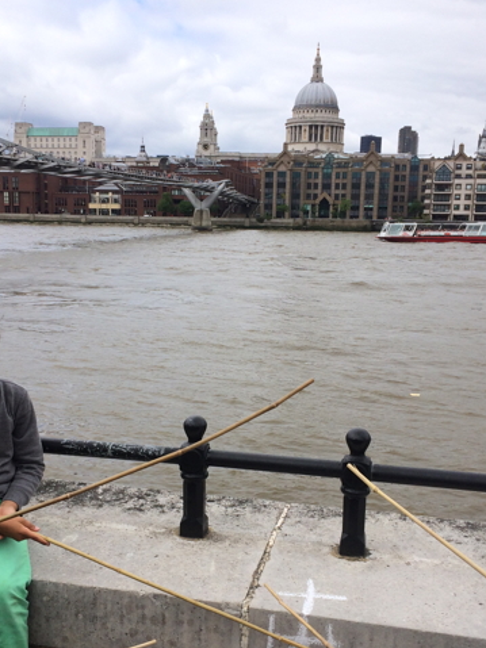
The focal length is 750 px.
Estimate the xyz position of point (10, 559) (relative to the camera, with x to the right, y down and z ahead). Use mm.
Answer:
(-775, 783, 2449)

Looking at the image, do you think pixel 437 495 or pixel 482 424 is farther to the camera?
pixel 482 424

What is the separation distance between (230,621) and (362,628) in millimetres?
403

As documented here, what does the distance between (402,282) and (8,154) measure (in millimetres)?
36562

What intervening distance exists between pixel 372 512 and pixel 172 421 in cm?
641

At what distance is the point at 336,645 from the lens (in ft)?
7.35

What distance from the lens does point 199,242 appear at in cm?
6286

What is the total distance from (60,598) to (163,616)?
13.8 inches

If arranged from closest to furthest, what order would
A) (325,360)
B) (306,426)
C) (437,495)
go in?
(437,495), (306,426), (325,360)

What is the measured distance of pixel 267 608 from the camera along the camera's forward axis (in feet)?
7.51

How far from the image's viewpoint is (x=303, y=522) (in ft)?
9.82

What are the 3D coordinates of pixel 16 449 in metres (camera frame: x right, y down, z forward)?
(-0.86, 0.48, 2.82)

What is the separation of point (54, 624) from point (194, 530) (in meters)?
0.61

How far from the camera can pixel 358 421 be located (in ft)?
31.3

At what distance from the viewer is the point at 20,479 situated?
277 centimetres

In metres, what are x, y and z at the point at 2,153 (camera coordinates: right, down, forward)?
(-17.93, -12.64, 56.67)

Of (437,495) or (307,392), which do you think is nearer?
(437,495)

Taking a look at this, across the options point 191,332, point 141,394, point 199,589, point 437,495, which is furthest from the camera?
point 191,332

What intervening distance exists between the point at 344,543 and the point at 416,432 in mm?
6776

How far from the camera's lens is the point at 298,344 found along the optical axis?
16102mm

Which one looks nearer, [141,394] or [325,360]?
[141,394]

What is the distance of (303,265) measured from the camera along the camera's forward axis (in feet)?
134

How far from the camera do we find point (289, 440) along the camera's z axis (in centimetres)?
869
